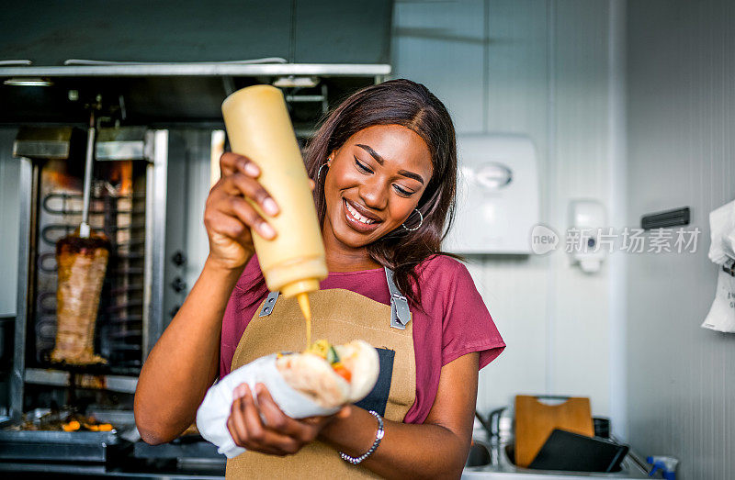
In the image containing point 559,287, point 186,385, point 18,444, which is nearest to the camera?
point 186,385

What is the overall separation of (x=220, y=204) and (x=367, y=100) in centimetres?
59

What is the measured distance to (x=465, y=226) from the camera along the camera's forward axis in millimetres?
2725

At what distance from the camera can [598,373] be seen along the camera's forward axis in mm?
2875

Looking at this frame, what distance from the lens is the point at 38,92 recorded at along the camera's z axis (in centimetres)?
258

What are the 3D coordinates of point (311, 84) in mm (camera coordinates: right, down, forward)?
(-212, -591, 2258)

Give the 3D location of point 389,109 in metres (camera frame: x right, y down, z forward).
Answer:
(0.05, -0.28, 1.27)

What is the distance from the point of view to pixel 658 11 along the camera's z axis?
8.12ft

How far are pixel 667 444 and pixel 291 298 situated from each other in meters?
1.79

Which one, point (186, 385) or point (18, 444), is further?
point (18, 444)

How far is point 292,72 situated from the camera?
7.20 ft

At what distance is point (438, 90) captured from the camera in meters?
2.97

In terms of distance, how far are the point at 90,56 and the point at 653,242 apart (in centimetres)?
240

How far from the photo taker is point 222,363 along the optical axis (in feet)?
3.99

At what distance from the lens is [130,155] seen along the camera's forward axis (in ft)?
7.73

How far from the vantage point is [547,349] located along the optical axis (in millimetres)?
2896

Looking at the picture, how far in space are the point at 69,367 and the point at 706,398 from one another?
2363 millimetres

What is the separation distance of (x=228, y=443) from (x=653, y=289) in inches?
83.1

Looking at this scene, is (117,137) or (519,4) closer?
(117,137)

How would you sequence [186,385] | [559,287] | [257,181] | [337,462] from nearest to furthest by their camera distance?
[257,181] → [186,385] → [337,462] → [559,287]

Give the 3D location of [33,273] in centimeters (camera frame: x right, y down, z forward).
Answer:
(-139, 14, 247)

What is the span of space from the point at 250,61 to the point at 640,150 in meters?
1.74

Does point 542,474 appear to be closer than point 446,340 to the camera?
No
